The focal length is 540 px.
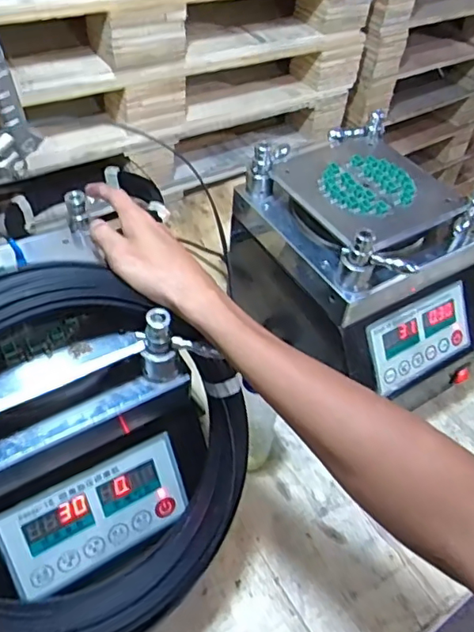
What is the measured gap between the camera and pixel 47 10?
0.773 m

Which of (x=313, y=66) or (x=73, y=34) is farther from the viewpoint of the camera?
(x=313, y=66)

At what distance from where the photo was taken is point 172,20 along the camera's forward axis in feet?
2.842

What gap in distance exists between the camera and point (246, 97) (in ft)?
3.807

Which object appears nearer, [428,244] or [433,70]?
[428,244]

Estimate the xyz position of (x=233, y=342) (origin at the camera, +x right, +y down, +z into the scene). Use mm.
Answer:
(-2, 19, 411)

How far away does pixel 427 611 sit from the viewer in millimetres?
583

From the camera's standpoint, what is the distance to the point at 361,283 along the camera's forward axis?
1.817ft

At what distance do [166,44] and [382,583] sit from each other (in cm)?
84.7

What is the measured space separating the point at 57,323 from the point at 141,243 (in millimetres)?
94

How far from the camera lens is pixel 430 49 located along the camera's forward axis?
1250 mm

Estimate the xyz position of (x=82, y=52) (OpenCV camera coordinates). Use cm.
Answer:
(-26.1, -44.6, 88.9)

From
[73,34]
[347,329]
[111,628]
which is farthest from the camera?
[73,34]

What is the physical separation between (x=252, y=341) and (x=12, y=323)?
0.183 m

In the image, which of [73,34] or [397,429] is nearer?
[397,429]

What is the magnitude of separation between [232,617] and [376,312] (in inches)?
13.56

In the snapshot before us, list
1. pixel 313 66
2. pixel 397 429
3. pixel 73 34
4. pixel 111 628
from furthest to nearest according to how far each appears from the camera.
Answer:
1. pixel 313 66
2. pixel 73 34
3. pixel 111 628
4. pixel 397 429

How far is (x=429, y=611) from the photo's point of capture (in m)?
0.582

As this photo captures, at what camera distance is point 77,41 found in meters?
0.979

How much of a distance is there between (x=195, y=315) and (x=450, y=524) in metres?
0.223

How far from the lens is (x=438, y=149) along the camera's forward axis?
164.4cm

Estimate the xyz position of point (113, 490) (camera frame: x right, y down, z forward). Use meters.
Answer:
(-0.106, 0.149, 0.482)

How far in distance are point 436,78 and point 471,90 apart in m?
0.180
